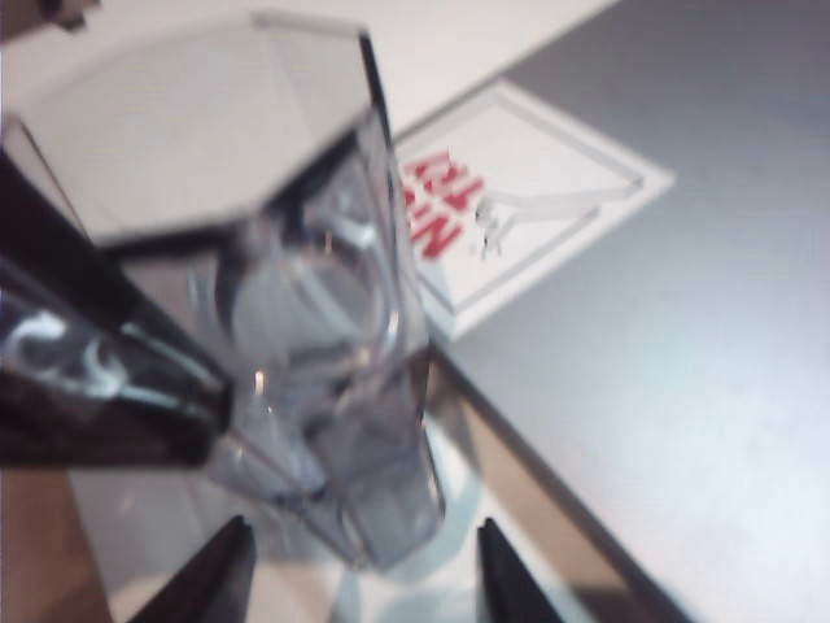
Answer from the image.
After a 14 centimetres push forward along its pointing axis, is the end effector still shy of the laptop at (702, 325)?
Nope
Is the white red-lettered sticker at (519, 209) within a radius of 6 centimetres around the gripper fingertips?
Nope
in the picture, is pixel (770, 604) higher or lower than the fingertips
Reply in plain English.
In the picture, pixel (770, 604) appears lower than the fingertips.
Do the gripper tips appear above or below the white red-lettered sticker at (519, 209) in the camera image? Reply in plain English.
In the camera image, the gripper tips are below the white red-lettered sticker at (519, 209).
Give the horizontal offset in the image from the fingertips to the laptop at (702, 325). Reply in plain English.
The lateral shift required before the jaws line up with the laptop at (702, 325) is 8.1 centimetres to the right.
